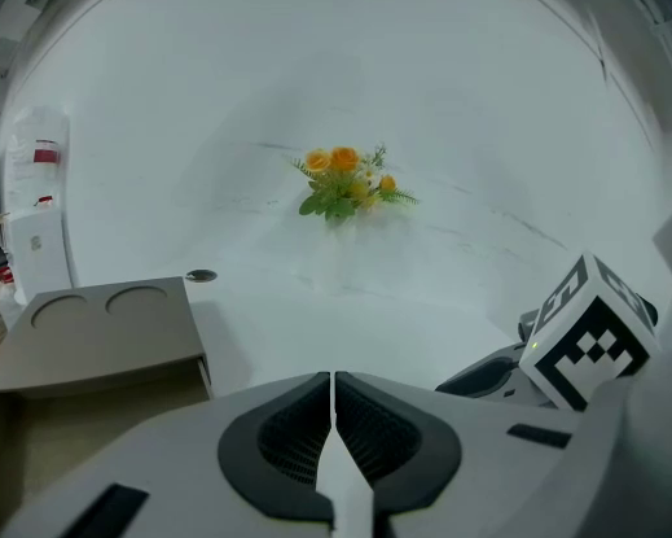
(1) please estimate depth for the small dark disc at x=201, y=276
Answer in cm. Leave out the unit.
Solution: 36.8
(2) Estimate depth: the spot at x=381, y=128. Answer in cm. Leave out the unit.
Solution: 37.9
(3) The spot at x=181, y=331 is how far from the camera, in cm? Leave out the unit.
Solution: 15.8
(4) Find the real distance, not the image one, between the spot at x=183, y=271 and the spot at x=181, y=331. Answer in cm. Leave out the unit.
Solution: 28.3
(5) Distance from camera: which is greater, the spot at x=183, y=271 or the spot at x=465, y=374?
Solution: spot at x=183, y=271
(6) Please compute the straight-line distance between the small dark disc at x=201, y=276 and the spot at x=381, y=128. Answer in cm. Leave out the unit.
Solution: 50.6
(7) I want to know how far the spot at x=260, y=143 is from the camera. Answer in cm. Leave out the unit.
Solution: 39.2
